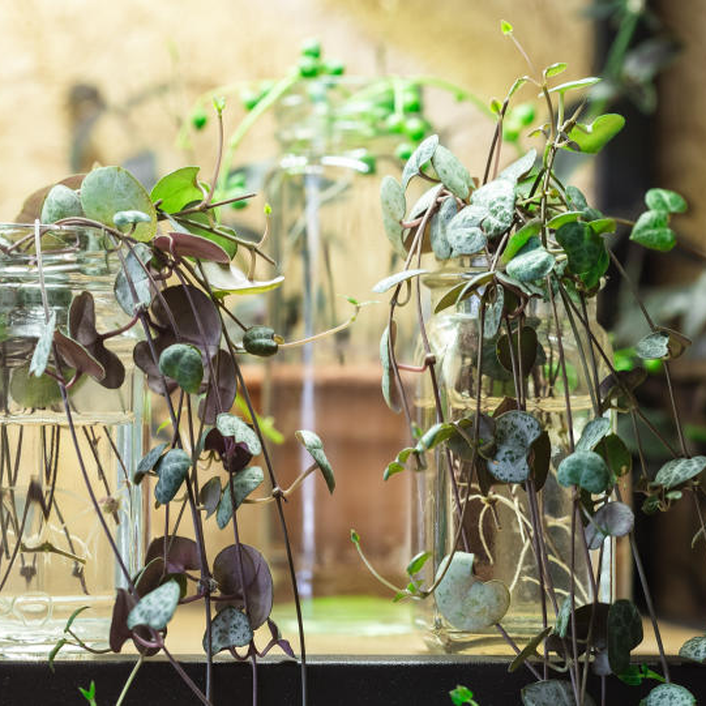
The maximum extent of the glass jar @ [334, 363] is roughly 174 millimeters.
